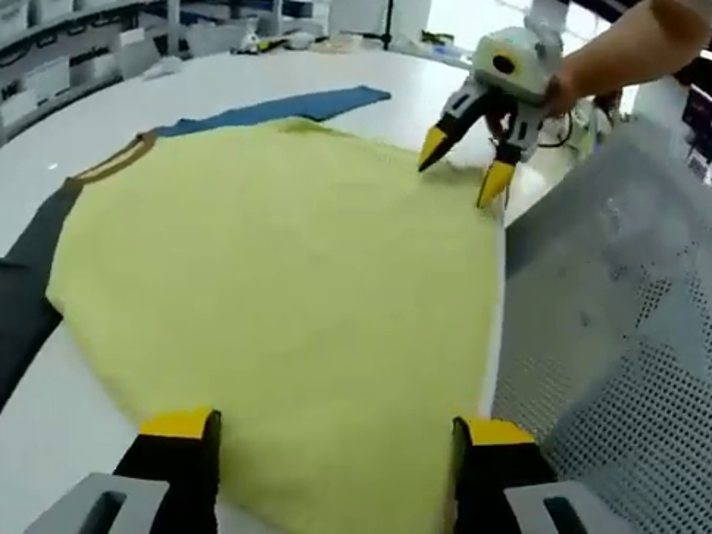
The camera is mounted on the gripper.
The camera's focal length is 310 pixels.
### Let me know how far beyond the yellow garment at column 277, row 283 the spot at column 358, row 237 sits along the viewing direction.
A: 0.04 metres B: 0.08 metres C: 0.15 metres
A

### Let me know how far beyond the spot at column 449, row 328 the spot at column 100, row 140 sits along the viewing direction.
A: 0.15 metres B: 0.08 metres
A

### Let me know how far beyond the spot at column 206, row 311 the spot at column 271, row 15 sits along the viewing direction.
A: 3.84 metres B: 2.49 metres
B

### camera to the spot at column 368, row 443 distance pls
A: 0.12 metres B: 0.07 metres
A

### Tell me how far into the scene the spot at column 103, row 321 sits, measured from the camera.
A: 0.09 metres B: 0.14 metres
B

